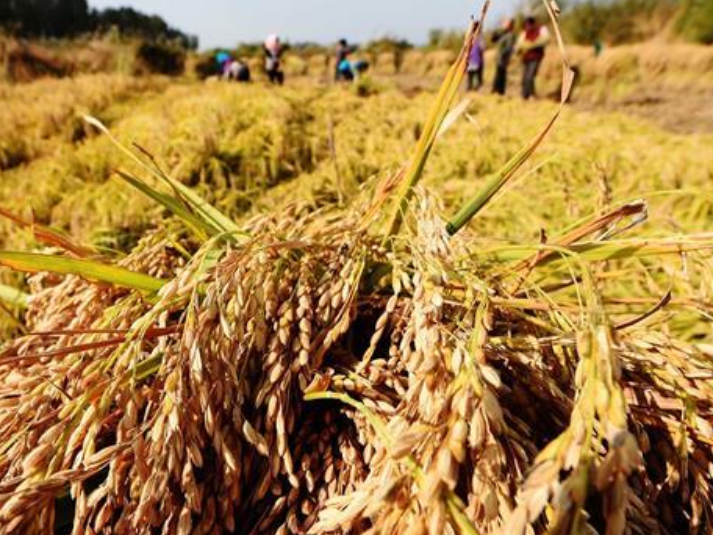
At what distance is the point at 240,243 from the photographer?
1.33 metres

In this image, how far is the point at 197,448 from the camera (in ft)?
2.69

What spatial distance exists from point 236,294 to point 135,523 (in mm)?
388

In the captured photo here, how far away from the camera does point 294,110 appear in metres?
4.67

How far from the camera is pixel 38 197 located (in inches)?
130

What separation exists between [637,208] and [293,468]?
31.8 inches

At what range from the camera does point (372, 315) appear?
122 centimetres

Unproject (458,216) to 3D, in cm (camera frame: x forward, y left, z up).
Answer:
(132, -22, 11)

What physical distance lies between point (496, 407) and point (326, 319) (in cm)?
47

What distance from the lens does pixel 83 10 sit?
172 feet

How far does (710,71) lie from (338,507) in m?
16.9

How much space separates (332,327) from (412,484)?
0.43m

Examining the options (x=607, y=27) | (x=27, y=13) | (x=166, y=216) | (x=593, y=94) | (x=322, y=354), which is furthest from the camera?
(x=27, y=13)

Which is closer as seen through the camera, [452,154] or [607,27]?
[452,154]

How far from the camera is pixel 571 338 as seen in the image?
2.70 ft

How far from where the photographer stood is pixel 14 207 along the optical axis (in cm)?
328

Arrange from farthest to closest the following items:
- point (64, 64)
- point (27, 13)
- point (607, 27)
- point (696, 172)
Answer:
point (27, 13)
point (607, 27)
point (64, 64)
point (696, 172)

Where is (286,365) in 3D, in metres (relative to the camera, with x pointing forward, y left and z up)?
(0.98, 0.13, -0.18)

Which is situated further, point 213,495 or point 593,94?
point 593,94

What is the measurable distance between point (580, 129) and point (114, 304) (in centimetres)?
418

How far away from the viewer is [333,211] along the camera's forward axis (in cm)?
169

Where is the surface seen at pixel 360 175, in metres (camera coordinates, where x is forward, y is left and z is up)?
(3.28, 0.01, 0.51)

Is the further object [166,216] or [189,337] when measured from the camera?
[166,216]
